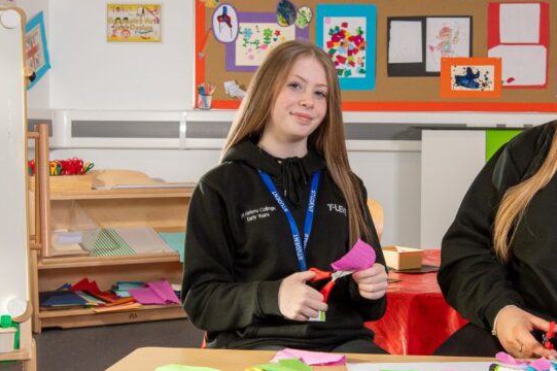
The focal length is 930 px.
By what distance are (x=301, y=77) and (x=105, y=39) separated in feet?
10.2

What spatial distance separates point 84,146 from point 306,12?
1352 mm

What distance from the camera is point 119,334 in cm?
421

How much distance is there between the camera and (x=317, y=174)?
206 centimetres

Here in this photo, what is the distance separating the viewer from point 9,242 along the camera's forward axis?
2.07 metres

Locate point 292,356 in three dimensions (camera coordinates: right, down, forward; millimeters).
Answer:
(22, 252, 1391)

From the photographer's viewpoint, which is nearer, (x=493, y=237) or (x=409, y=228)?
(x=493, y=237)

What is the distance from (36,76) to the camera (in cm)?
478

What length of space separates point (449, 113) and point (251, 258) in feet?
9.71

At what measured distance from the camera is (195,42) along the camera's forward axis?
4.88 meters

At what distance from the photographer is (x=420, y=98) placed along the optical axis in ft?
15.6

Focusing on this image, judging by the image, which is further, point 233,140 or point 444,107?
point 444,107

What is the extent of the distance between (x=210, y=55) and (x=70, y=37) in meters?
0.74

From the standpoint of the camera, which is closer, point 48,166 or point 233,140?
point 233,140

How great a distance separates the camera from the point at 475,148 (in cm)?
446

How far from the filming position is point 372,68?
15.6ft

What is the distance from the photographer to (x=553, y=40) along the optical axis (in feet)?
15.2

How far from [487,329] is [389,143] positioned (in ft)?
10.1

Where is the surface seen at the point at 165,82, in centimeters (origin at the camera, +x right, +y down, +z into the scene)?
(-59, -54, 492)

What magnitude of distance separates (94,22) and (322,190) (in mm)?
3192

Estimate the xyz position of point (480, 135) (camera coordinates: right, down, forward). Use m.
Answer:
(0.97, -0.24, 4.43)
